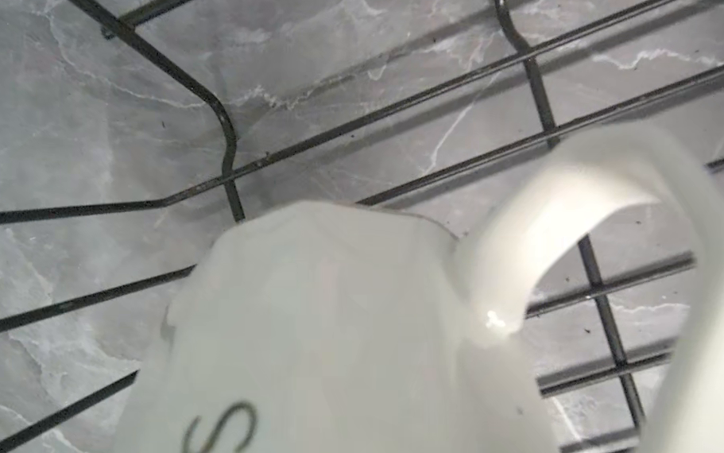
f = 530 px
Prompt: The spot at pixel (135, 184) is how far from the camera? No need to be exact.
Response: Approximately 22 centimetres.

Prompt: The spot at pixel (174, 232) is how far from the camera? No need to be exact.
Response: Approximately 22 centimetres.

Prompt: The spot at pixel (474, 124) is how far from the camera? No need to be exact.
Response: Approximately 20 centimetres.

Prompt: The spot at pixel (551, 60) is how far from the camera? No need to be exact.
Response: Approximately 20 centimetres.

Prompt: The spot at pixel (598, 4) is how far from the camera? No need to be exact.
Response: Approximately 20 centimetres.

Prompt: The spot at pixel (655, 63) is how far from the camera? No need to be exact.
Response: Approximately 19 centimetres.

